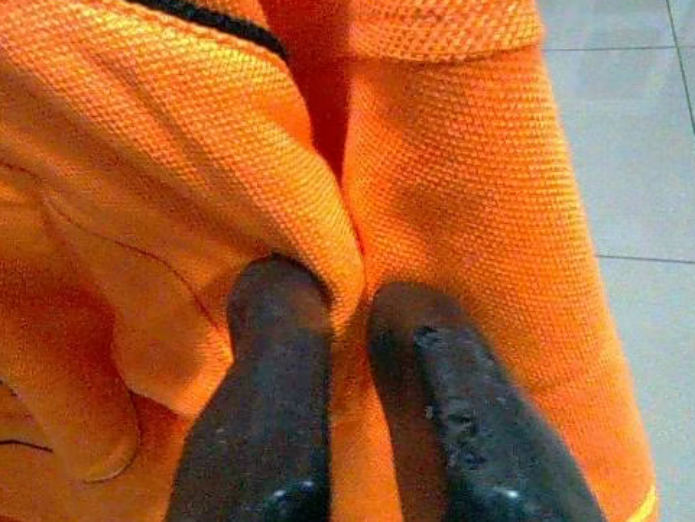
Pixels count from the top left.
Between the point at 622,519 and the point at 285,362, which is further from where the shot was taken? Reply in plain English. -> Between the point at 285,362 and the point at 622,519, the greater distance from the camera belongs to the point at 622,519.
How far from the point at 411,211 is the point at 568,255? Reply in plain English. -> From the point at 568,255 to the point at 411,211 it is 2.6 cm.
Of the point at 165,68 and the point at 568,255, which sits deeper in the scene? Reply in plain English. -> When the point at 165,68 and the point at 568,255 are compared by camera distance, the farther is the point at 568,255.
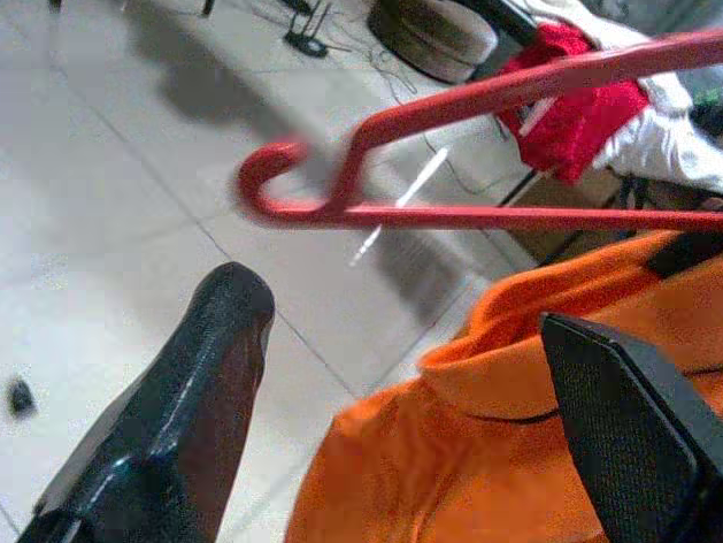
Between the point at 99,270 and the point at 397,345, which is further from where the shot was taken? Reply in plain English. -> Between the point at 397,345 and the point at 99,270, the greater distance from the camera belongs to the point at 397,345.
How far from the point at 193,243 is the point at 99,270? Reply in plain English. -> From the point at 99,270 to the point at 193,243 it is 18.7 cm.
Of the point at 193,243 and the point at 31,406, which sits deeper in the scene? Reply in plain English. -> When the point at 193,243 and the point at 31,406 are compared by camera distance, the farther is the point at 193,243.
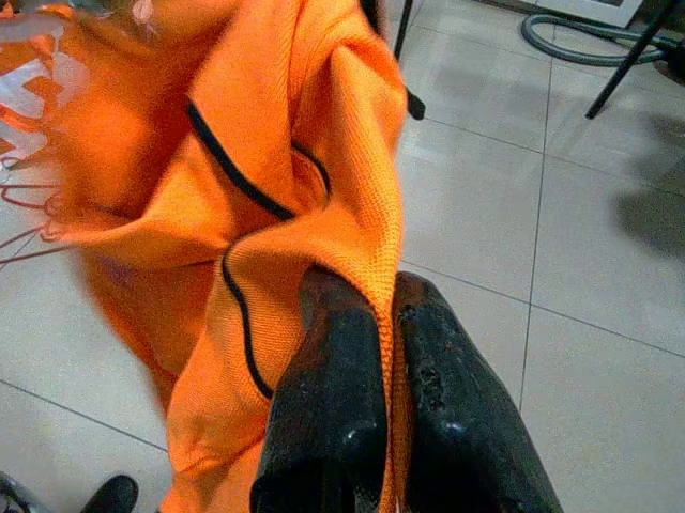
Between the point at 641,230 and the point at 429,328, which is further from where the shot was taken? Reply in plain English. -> Between the point at 429,328 and the point at 641,230, the greater distance from the camera belongs to the point at 641,230.
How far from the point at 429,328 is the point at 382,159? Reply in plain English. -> From the point at 382,159 to the point at 429,328 it is 4.3 cm.
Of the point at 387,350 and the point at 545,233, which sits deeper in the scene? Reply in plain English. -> When the point at 387,350 and the point at 545,233 are compared by camera distance, the farther is the point at 545,233.
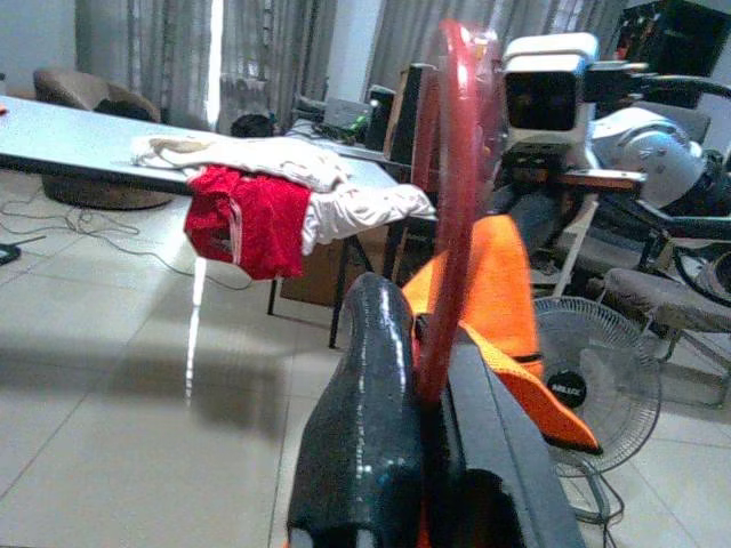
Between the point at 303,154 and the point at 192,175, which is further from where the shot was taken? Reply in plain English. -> Between the point at 192,175 and the point at 303,154, the greater distance from the camera belongs to the point at 303,154.
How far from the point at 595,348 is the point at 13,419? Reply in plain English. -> From the point at 13,419 to the point at 595,348 it is 139.0 cm.
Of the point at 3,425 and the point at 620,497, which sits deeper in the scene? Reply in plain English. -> When the point at 3,425 and the point at 620,497 are compared by camera distance, the farther is the point at 620,497.
